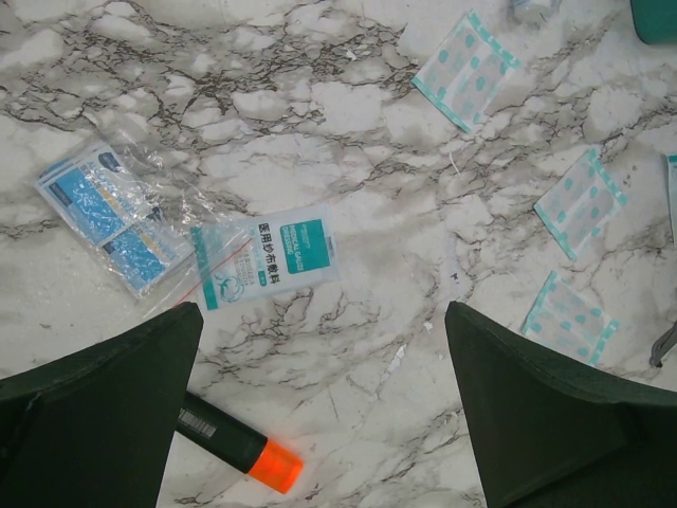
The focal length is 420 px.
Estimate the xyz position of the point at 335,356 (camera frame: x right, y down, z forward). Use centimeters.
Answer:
(-0.5, 7.3, 31.5)

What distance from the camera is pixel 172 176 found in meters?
0.28

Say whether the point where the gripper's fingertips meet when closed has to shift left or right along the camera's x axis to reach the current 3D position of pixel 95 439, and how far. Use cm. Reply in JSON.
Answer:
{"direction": "left", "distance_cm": 4.5}

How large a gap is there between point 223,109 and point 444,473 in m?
0.33

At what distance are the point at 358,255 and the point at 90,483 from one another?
0.822 ft

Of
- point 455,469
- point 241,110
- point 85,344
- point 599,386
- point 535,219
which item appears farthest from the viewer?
point 535,219

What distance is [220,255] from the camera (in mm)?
291

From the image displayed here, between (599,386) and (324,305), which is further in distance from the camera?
(324,305)

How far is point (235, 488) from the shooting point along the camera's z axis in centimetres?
29.2

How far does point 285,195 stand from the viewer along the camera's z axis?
0.31m

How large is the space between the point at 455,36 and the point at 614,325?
0.30 m

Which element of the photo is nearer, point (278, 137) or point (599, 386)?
point (599, 386)

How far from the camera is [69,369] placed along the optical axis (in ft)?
0.28

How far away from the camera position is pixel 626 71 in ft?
1.32

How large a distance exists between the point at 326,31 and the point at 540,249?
0.26 metres

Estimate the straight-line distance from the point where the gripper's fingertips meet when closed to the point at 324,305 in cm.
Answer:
16.5

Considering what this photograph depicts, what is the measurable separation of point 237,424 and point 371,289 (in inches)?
5.39

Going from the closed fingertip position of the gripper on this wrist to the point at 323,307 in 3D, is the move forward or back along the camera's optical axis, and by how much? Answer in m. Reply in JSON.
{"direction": "forward", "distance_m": 0.164}

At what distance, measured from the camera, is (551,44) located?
1.239ft

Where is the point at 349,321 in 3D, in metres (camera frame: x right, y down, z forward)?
(0.006, 0.047, 0.318)

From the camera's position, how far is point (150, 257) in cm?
27.1

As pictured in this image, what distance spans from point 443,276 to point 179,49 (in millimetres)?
261

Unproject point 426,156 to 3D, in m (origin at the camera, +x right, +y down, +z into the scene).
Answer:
(0.069, -0.084, 0.340)

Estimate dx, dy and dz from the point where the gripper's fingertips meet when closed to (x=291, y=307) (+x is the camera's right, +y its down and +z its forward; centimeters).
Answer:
(-3.1, 1.7, 15.7)

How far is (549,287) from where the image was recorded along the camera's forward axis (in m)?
0.37

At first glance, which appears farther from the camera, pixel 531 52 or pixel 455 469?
pixel 531 52

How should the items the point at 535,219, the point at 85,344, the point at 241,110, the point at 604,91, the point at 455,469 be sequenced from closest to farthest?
the point at 85,344
the point at 241,110
the point at 455,469
the point at 535,219
the point at 604,91
